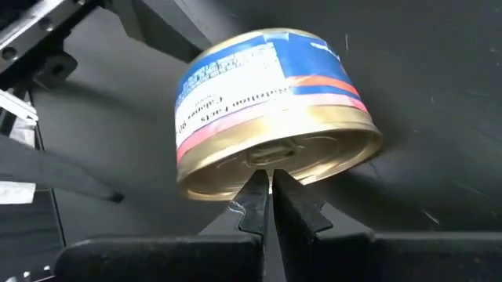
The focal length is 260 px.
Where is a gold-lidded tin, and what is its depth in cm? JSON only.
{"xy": [272, 114], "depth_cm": 7.6}
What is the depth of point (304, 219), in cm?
6.5
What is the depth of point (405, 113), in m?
0.123
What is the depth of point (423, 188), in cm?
11.5
